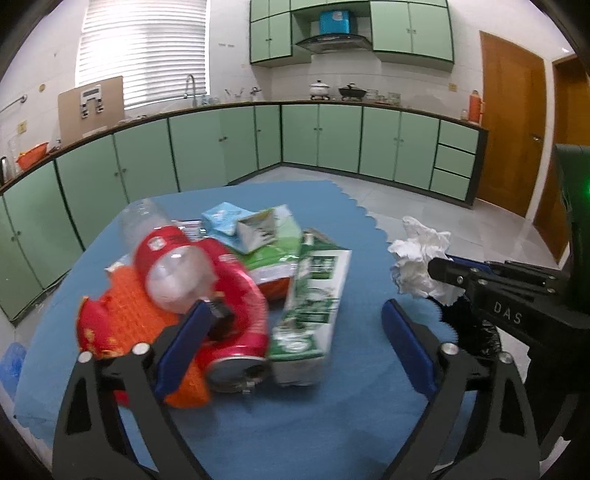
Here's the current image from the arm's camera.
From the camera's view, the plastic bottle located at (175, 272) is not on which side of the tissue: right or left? Right.
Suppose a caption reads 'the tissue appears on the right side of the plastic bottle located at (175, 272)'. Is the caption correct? Yes.
